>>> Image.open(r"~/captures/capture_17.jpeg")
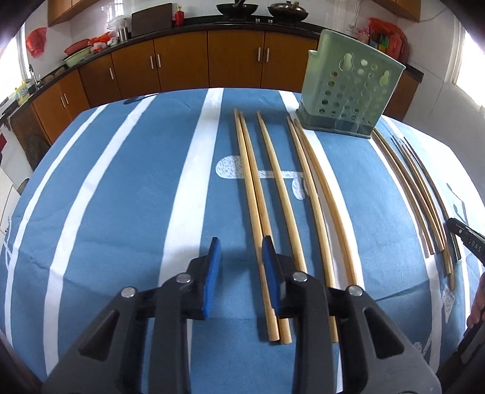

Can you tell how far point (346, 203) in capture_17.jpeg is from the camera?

0.163 metres

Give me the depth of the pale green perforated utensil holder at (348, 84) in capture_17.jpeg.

0.174 metres

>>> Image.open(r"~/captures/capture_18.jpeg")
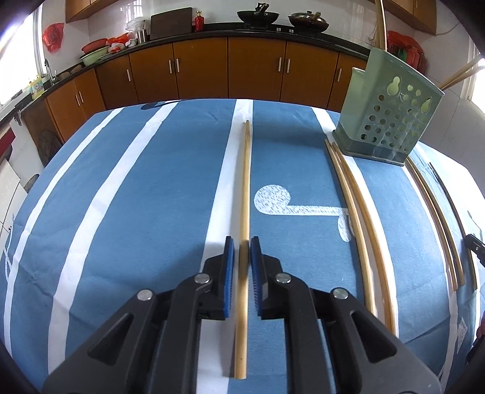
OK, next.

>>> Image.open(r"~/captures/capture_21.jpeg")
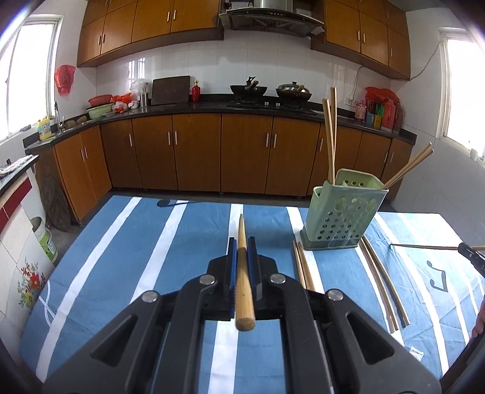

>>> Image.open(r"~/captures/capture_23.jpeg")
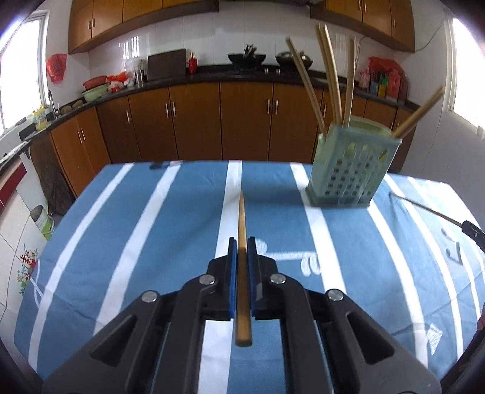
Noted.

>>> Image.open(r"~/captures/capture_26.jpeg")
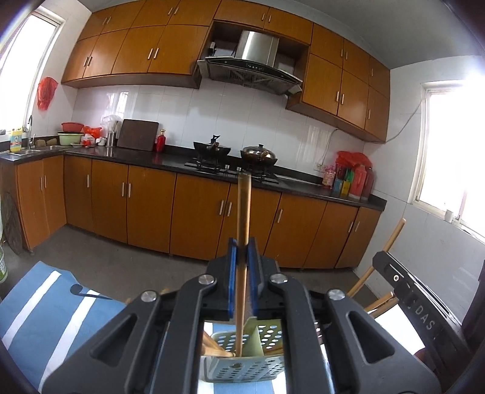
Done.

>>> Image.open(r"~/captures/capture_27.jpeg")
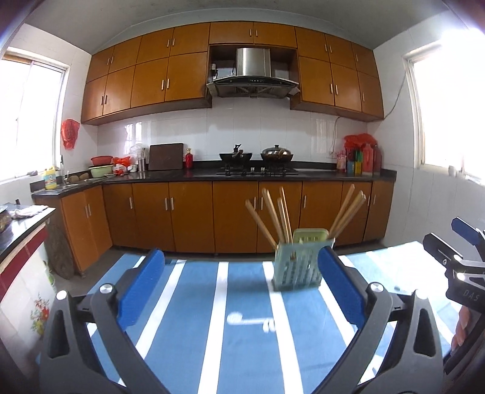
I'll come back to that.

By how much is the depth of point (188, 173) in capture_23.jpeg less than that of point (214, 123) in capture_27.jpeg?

1.569 metres

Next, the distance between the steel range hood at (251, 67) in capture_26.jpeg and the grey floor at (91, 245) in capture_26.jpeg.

1.957 metres

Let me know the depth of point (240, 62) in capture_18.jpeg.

1.004 metres

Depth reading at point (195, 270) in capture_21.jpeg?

0.277 metres

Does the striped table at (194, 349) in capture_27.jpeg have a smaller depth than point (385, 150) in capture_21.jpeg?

yes

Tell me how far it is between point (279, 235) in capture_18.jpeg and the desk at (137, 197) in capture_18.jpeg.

0.131 metres

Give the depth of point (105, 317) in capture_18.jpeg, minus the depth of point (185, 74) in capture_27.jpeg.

-1.363 metres

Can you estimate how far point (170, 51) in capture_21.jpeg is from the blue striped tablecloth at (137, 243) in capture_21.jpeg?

2.010 metres

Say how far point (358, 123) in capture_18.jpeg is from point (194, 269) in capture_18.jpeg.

0.224 metres

